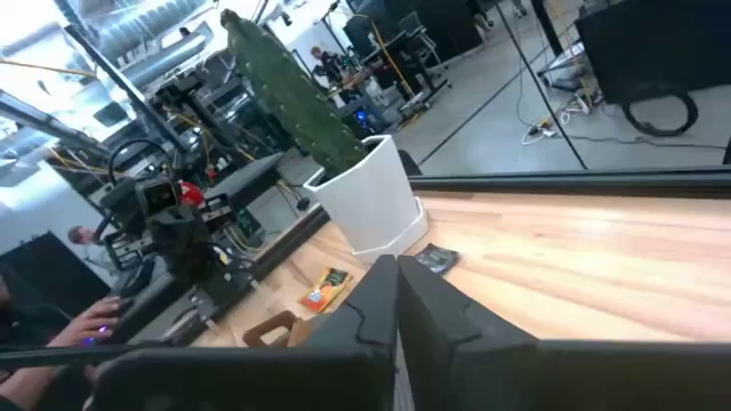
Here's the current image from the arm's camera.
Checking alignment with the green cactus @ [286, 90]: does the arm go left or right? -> left
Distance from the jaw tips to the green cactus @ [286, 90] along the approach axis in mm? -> 383 millimeters
